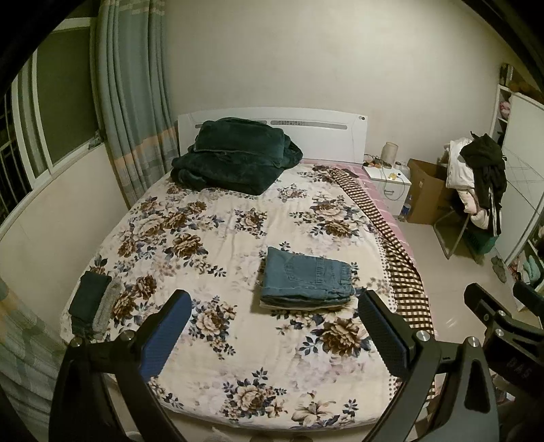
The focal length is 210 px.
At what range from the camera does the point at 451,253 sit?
1439 millimetres

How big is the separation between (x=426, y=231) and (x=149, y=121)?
2794 mm

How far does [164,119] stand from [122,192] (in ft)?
2.563

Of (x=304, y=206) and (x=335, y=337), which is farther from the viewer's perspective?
(x=304, y=206)

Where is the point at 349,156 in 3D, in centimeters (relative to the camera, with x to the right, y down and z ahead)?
(69.0, -68.0, 173.7)

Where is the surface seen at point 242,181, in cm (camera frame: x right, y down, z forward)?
(-19.2, -31.0, 126.5)

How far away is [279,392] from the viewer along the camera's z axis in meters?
0.508

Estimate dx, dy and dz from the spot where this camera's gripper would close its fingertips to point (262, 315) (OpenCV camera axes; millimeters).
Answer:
(-40, 267, 572)

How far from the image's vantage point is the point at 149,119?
132.2 centimetres

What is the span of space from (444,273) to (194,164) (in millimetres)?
2174

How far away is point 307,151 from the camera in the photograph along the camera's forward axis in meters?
1.732

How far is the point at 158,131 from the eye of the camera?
148.9 cm

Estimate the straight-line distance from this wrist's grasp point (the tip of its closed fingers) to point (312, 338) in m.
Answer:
0.609

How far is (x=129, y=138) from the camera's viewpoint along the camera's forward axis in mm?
1142

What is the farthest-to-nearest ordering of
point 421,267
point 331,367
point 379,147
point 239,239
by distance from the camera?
1. point 379,147
2. point 421,267
3. point 239,239
4. point 331,367

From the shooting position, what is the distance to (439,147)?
156.8 centimetres

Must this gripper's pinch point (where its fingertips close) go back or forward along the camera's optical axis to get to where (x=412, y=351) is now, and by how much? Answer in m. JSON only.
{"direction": "back", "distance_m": 0.067}

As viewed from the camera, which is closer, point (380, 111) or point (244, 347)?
point (244, 347)

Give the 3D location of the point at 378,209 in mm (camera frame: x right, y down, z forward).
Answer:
(645, -129, 1165)

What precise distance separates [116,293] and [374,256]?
1186mm

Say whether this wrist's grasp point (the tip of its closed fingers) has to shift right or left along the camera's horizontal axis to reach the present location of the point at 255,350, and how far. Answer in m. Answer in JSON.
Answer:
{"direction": "left", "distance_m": 0.059}

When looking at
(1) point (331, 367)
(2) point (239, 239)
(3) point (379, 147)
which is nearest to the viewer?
(1) point (331, 367)

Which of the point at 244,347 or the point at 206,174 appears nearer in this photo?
the point at 244,347

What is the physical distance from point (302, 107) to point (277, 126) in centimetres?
28.2

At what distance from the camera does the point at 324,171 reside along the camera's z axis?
1547 millimetres

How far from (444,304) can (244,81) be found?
96.00 inches

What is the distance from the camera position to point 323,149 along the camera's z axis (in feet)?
5.626
